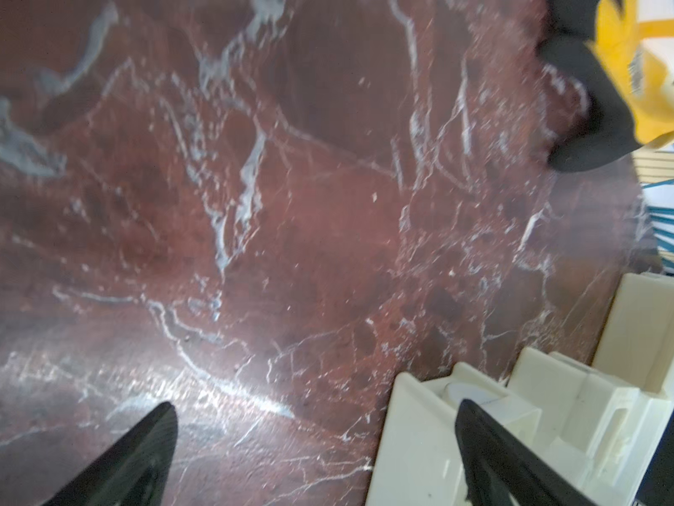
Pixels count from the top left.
Input: whether the surface at (441, 94) is farther from the viewer than the surface at (231, 257)
Output: Yes
Input: Note to self: check how much farther the surface at (281, 157) is from the camera than the surface at (117, 219). Reply in plain English.
Output: 0.030 metres more distance.
Input: Which one is deeper in the image, the surface at (397, 354) or the surface at (578, 465)? Reply in plain English.
Output: Looks like the surface at (578, 465).
Input: Range to the surface at (166, 410)? Reply in plain English.
Output: Maybe 0.084 metres.
Input: How far is the surface at (578, 465) away from the surface at (441, 94)? Reply in plain English.
Output: roughly 0.325 metres
